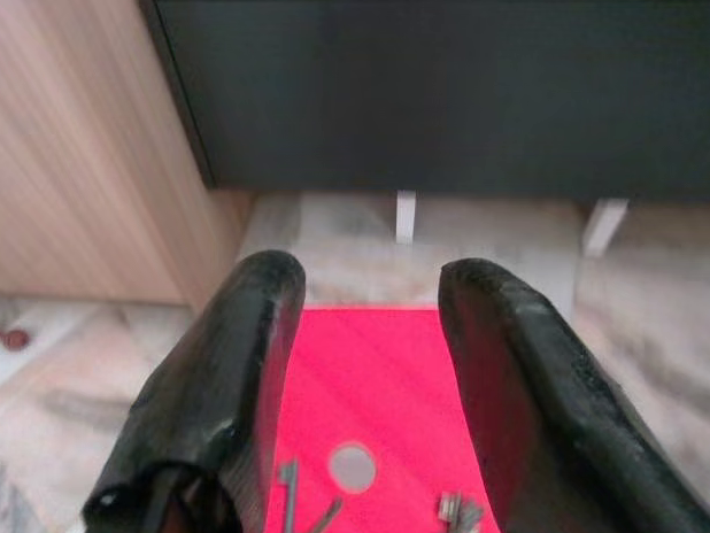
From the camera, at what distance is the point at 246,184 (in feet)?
2.69

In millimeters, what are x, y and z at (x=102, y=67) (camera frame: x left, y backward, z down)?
(299, -537, -236)

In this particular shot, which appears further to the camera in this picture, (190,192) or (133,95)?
(190,192)

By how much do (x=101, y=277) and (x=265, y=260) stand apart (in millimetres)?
827

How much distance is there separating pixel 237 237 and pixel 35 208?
387 mm

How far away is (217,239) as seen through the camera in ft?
2.94

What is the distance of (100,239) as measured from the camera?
0.71 m

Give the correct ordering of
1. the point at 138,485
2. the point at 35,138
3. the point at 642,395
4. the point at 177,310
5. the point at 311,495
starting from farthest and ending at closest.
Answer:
the point at 177,310 > the point at 642,395 > the point at 35,138 > the point at 311,495 > the point at 138,485

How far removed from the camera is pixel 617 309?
912 millimetres

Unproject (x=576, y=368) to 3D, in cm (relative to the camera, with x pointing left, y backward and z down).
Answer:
(-2.9, -6.2, 1.3)

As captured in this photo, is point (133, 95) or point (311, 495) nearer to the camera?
point (311, 495)

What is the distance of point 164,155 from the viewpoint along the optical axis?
68.5 cm

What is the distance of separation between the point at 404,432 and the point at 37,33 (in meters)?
0.51

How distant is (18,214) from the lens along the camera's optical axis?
0.68 meters

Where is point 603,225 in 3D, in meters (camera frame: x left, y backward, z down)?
(-0.497, -0.931, -0.082)

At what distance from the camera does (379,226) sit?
3.576 feet

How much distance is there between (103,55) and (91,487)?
2.094 feet

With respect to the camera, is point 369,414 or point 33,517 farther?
point 33,517

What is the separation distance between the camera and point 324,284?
3.218ft

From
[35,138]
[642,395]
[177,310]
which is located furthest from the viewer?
[177,310]

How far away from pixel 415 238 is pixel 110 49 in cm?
69.6

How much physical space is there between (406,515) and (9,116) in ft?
1.99

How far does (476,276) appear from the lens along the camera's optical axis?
8.6 centimetres
